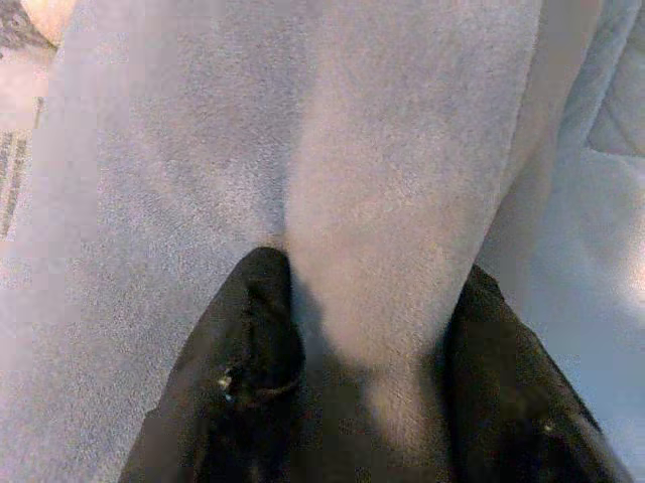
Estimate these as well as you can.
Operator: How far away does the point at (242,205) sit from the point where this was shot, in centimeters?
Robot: 9.7 centimeters
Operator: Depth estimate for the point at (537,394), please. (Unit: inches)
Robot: 2.4 inches
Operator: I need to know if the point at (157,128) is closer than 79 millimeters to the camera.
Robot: nope
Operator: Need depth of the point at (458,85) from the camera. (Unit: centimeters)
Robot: 6.6 centimeters
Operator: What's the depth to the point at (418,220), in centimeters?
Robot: 6.9 centimeters
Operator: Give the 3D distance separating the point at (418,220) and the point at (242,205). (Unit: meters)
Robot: 0.045 meters
